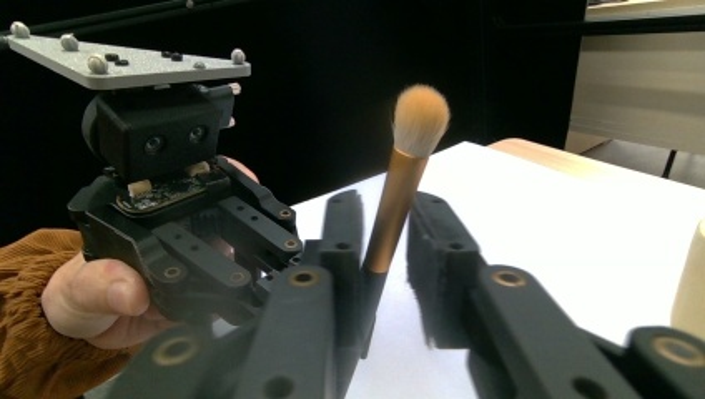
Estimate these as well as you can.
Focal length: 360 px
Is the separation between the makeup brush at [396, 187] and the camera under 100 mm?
yes
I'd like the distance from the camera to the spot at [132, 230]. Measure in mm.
132 mm
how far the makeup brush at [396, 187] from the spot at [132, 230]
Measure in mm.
106 mm
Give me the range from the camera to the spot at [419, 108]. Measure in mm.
70 mm
